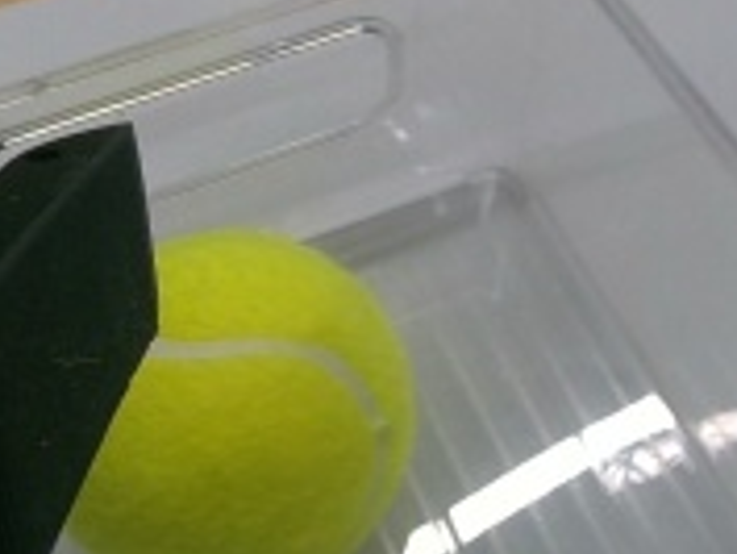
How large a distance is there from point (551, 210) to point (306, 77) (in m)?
0.081

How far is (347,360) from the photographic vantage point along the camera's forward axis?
15.7cm

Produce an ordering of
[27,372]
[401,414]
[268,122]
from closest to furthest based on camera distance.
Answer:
[27,372]
[401,414]
[268,122]

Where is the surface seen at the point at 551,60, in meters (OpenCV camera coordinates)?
(0.054, -0.063, 0.259)

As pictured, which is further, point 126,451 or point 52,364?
point 126,451

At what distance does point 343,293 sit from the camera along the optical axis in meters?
0.163

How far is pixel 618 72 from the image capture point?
0.840ft

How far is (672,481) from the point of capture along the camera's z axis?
194 millimetres

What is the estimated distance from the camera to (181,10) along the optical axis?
0.278 meters

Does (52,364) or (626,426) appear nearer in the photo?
(52,364)

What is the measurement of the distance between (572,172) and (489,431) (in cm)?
7.7

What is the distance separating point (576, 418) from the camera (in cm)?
20.3

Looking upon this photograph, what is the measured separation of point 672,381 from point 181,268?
116 mm

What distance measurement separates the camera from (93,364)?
0.298ft

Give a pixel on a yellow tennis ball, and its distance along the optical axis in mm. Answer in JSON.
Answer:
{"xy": [251, 410], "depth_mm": 148}

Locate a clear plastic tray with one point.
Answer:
(189, 97)

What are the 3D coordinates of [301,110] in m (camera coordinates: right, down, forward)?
(-0.018, -0.046, 0.253)

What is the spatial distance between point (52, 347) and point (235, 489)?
0.072m

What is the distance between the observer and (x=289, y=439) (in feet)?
0.493
